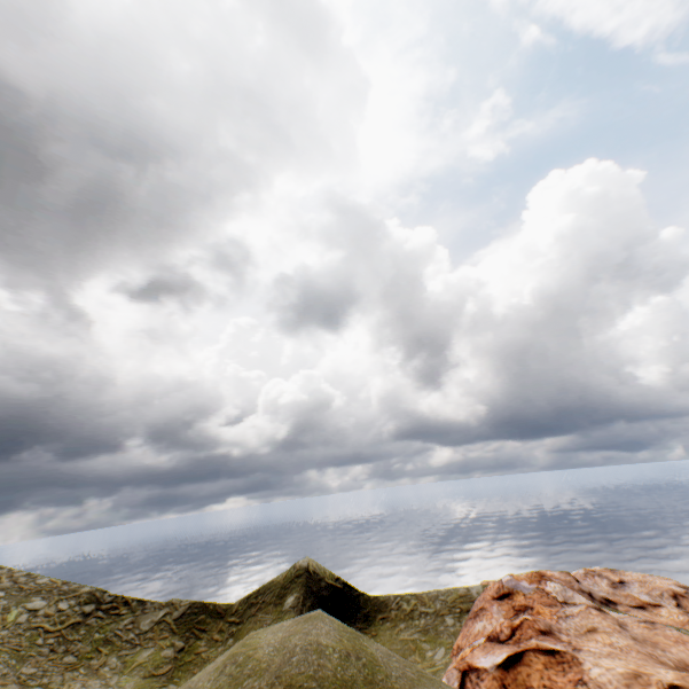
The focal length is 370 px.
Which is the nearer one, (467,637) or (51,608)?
(467,637)

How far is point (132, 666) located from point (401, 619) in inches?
685

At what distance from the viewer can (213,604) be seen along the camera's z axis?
28.0 metres

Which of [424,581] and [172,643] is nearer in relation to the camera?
[172,643]

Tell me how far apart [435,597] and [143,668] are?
19537 mm

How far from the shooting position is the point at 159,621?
1039 inches

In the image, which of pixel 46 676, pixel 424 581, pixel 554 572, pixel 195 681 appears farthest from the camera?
pixel 424 581

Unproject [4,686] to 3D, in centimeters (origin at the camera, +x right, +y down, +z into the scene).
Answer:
(-1821, 1853, 2003)

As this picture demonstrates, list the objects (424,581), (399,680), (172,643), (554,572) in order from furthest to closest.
(424,581)
(554,572)
(172,643)
(399,680)

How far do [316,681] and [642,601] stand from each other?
3771 centimetres

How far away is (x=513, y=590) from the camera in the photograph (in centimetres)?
2373

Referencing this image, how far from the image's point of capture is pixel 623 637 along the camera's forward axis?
17.6m

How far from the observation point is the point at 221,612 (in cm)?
2739

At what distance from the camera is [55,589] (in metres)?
27.9

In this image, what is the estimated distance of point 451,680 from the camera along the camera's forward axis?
52.7 ft

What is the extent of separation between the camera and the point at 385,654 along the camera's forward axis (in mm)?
10104

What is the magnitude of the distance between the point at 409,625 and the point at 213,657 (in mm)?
12973

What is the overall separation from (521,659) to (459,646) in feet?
26.7

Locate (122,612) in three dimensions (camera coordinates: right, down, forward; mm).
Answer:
(-16163, 19863, 27096)

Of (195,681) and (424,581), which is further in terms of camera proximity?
(424,581)

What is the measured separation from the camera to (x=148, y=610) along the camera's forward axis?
90.5ft

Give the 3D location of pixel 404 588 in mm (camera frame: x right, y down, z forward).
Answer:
(12492, 51288, 75782)

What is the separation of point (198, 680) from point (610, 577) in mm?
40071
